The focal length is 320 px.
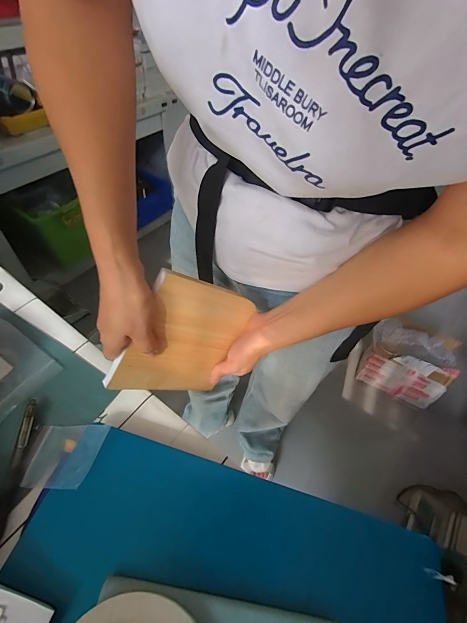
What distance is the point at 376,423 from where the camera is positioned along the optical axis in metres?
1.112

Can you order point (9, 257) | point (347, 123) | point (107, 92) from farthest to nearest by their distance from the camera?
point (9, 257), point (107, 92), point (347, 123)

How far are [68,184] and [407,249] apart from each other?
1.387 meters

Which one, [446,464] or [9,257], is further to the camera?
[9,257]

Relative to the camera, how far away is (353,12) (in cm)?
12.1

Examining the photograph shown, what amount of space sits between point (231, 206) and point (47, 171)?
1.209m

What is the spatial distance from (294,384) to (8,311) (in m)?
0.449

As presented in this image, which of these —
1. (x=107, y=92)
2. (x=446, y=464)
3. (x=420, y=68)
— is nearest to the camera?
(x=420, y=68)

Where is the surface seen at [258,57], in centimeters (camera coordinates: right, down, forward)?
(1.2, -12.1, 15.2)

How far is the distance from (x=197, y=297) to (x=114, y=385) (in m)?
0.131

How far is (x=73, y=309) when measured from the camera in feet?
4.412

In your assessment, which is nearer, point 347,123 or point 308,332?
point 347,123

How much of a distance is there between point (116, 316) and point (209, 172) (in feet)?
0.551

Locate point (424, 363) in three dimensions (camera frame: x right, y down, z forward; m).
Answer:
(0.604, 0.166, 1.003)

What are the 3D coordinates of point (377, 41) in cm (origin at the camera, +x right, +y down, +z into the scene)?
(5.6, -10.5, 12.4)

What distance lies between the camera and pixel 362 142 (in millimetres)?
158

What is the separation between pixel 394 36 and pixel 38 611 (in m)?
0.386

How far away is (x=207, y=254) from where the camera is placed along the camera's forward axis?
37.5 cm

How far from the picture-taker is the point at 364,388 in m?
1.172

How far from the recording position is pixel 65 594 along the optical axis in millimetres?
240

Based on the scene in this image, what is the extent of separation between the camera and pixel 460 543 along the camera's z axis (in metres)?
0.752

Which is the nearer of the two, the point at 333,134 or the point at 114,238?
the point at 333,134

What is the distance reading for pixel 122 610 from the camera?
0.711 ft
